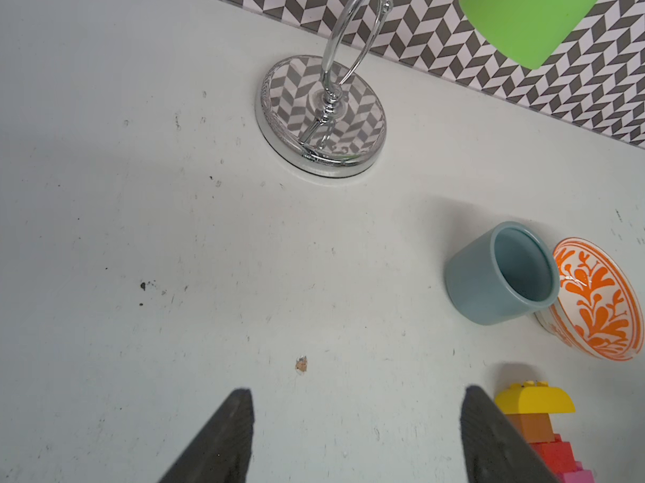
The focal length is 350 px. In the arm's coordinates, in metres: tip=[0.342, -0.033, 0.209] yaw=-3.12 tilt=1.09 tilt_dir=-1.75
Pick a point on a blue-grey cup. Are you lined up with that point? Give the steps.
Blue-grey cup: at (501, 277)
Where the gripper would land if lowered vertically: (240, 428)
Gap right in the image ≈ 0.188 m
Gap up in the image ≈ 0.100 m
Image right, in the arm's axes = (cos(yaw), sin(yaw)) = (cos(-3.12), sin(-3.12)) = (-1.000, -0.022)
Image up, in the arm's axes = (-sin(yaw), cos(yaw)) = (0.022, -1.000)
Move = gap right * image right + gap up * image up = 0.188 * (-1.000, -0.022) + 0.100 * (0.022, -1.000) = (-0.186, -0.104) m
Goal = tip + move = (0.342, -0.033) + (-0.186, -0.104) = (0.156, -0.137) m
Length of the move = sqrt((-0.186)^2 + (-0.104)^2) = 0.213 m
Lined up (within 0.02 m)? 0.213 >= 0.02, so no
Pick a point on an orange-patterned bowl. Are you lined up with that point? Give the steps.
Orange-patterned bowl: at (593, 317)
Where the gripper would land if lowered vertically: (240, 428)
Gap right in the image ≈ 0.357 m
Gap up in the image ≈ 0.100 m
Image right, in the arm's axes = (cos(yaw), sin(yaw)) = (cos(-3.12), sin(-3.12)) = (-1.000, -0.022)
Image up, in the arm's axes = (-sin(yaw), cos(yaw)) = (0.022, -1.000)
Move = gap right * image right + gap up * image up = 0.357 * (-1.000, -0.022) + 0.100 * (0.022, -1.000) = (-0.355, -0.108) m
Goal = tip + move = (0.342, -0.033) + (-0.355, -0.108) = (-0.013, -0.141) m
Length of the move = sqrt((-0.355)^2 + (-0.108)^2) = 0.371 m
Lined up (within 0.02 m)? 0.371 >= 0.02, so no
